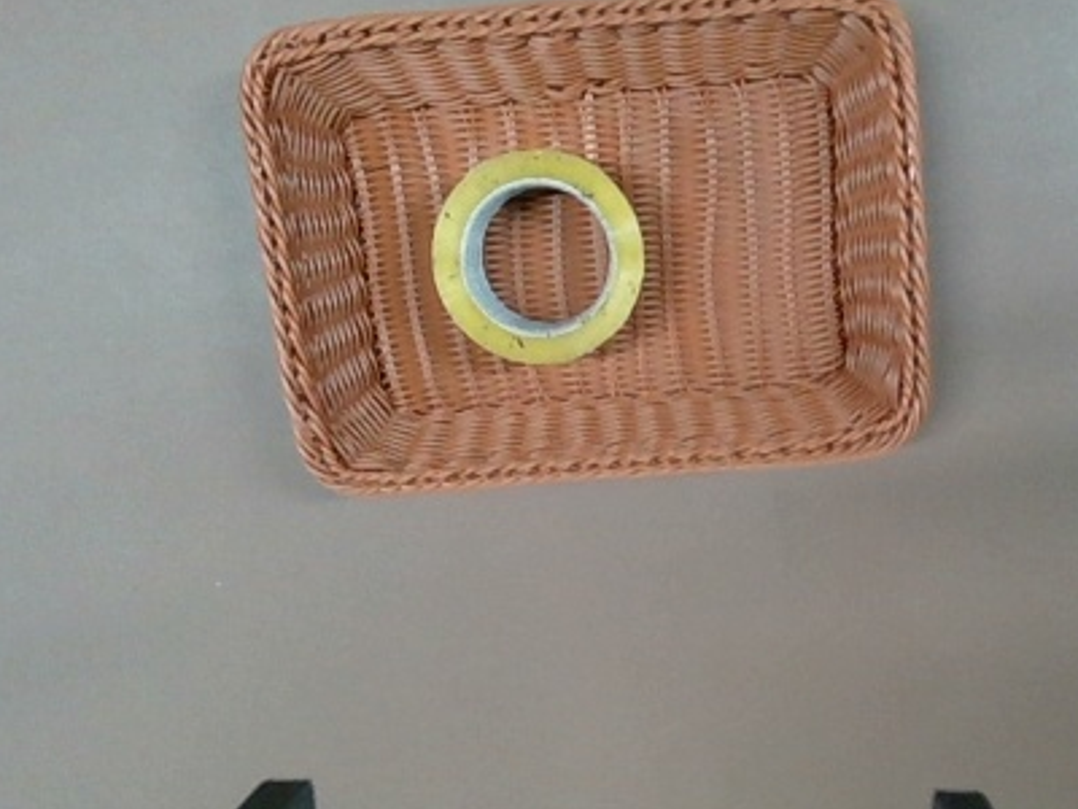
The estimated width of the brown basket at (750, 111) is 0.242m.
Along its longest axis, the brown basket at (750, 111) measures 0.344m.
